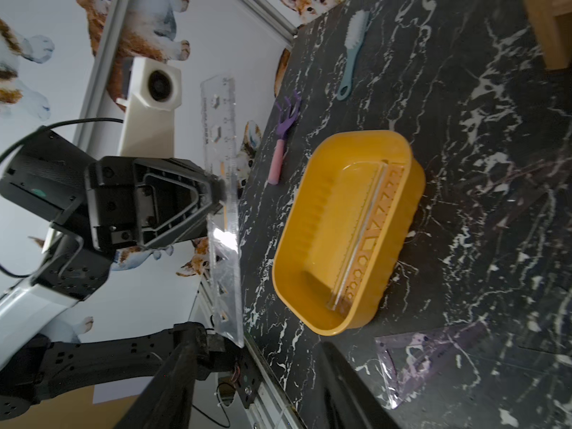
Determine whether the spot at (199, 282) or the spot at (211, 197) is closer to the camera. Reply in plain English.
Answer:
The spot at (211, 197) is in front.
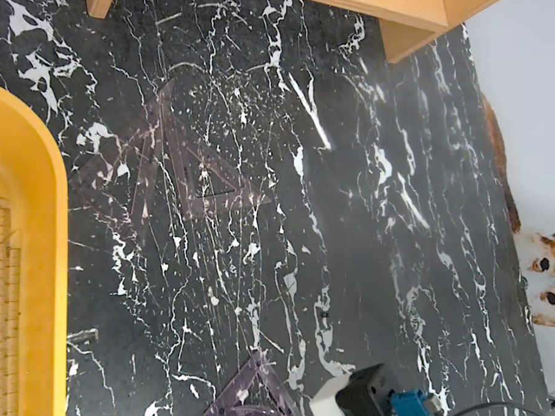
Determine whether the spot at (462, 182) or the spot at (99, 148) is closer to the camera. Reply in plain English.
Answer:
The spot at (99, 148) is in front.
